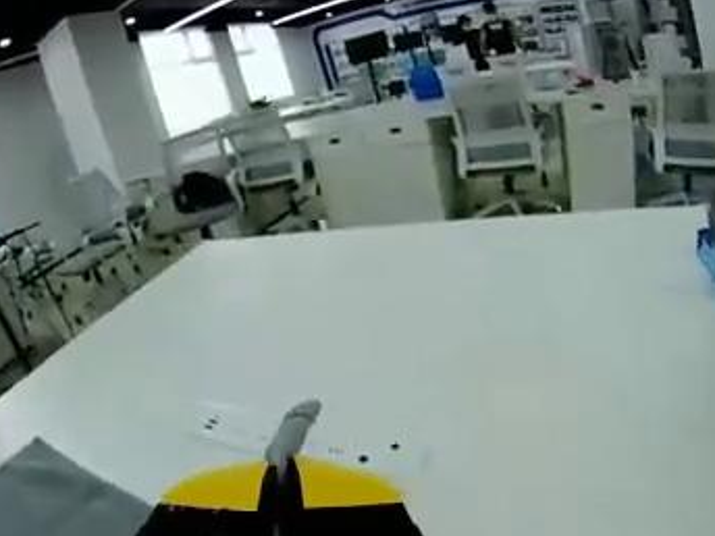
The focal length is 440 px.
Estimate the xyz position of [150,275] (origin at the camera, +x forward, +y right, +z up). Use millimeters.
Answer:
(3265, -1657, -61)

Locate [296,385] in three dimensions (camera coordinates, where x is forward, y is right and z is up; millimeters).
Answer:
(535, -74, -148)

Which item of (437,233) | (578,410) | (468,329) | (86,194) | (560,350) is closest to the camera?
(578,410)

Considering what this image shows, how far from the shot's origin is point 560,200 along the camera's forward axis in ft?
8.198

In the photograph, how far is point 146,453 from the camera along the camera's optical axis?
45.1cm

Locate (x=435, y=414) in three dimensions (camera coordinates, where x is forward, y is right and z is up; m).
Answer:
(0.444, 0.087, -0.153)

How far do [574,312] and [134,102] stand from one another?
4.640 meters

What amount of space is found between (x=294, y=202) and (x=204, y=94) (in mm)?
3411

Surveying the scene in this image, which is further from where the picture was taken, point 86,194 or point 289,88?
point 289,88

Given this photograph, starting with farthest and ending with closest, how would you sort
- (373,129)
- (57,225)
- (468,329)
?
(57,225)
(373,129)
(468,329)

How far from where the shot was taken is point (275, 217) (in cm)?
352.0

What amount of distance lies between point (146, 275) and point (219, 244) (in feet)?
8.362

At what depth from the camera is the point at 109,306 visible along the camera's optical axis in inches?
112.17

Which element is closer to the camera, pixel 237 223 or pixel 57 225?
pixel 237 223

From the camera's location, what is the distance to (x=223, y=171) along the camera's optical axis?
9.151 ft

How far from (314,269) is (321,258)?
0.046m

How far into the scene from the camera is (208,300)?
0.817 meters

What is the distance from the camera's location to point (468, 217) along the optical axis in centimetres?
289.0

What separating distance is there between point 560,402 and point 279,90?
6202mm

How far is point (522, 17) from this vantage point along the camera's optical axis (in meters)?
5.489

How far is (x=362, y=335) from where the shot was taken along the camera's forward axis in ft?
2.003

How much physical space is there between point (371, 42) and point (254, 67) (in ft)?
5.541

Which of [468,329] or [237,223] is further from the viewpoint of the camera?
[237,223]
